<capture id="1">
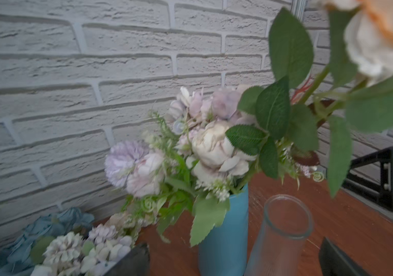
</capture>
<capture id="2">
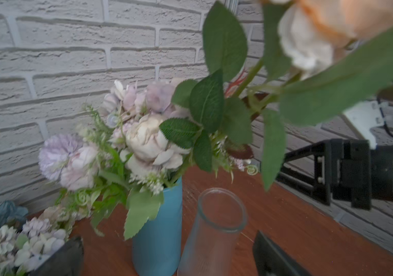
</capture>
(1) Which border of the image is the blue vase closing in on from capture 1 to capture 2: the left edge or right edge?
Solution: Left edge
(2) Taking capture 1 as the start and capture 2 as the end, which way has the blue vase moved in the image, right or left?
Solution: Left
